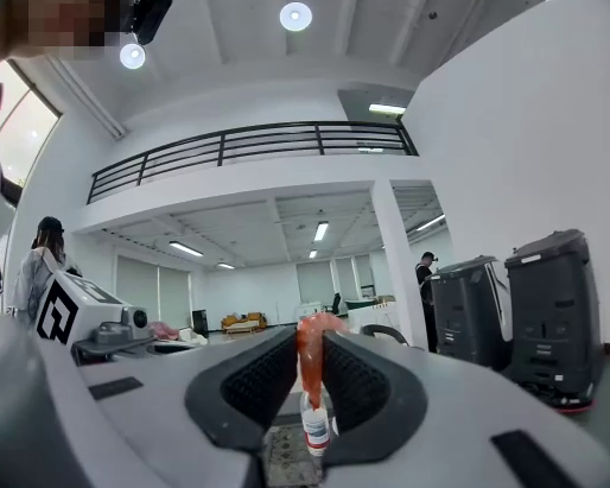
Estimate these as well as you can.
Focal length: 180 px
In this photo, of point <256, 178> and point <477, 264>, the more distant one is point <256, 178>.
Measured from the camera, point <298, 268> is 6.4 m away.
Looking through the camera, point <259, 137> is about 2.3 m away.
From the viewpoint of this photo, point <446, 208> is 1.9 m away.
